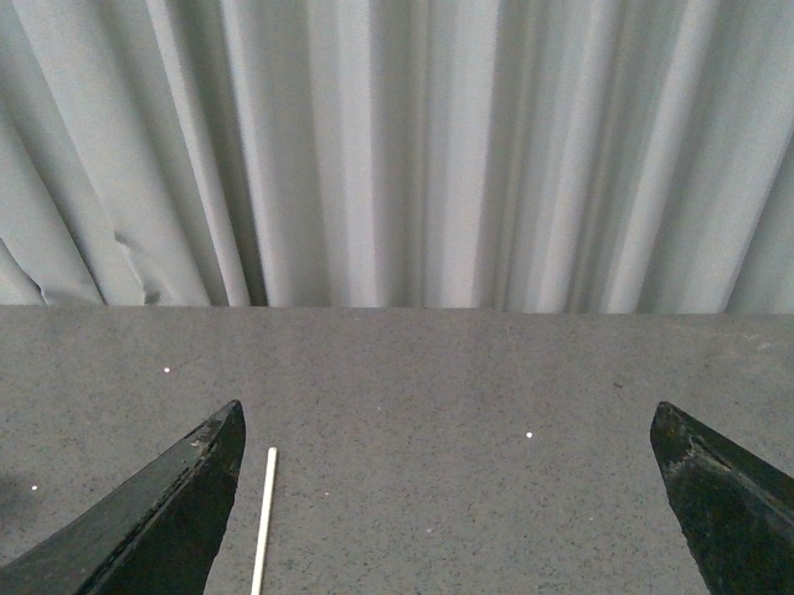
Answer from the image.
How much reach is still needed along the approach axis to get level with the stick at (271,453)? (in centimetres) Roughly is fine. 25 centimetres
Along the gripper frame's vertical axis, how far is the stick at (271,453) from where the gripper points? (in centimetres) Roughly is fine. down: 28 centimetres
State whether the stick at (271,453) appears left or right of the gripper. left
